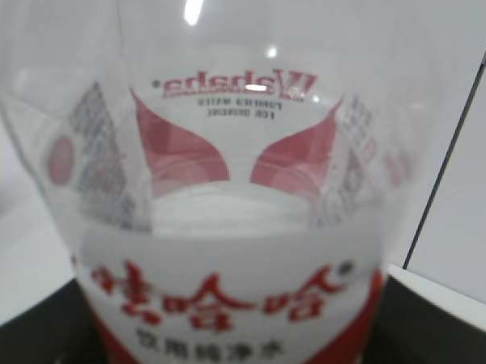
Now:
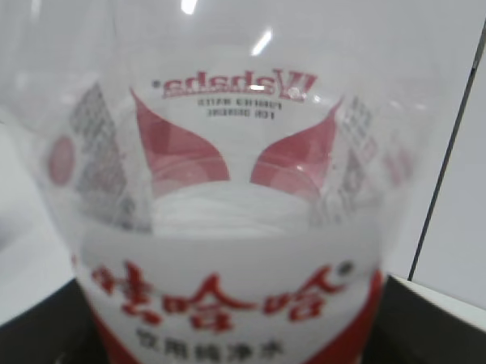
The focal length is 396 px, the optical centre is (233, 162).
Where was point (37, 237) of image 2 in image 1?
[33, 209]
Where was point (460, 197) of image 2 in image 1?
[460, 190]
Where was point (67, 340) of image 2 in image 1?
on the gripper
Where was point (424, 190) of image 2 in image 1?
[425, 181]
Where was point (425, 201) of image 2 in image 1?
[425, 192]
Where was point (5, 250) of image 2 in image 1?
[0, 220]
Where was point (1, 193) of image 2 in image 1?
out of view
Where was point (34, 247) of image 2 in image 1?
[30, 219]
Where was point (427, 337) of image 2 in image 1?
on the gripper
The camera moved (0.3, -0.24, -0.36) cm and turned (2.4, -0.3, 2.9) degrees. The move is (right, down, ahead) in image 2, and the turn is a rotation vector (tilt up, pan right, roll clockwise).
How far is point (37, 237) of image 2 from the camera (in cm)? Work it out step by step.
Same point in image 1: (33, 209)
Lens distortion: small
Corrected for the turn = (33, 209) rotated by (-2.4, 0.3, -2.9) degrees = (37, 236)
Disparity in y = 236 − 237 = -1 px, too small to triangulate
Depth by eye ≈ 46.8 cm
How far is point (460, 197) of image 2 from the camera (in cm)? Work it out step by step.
Same point in image 1: (460, 190)
Lens distortion: small
Corrected for the turn = (460, 190) rotated by (-2.4, 0.3, -2.9) degrees = (465, 195)
Disparity in x = 465 − 460 = 5 px, too small to triangulate
Depth by eye ≈ 34.6 cm
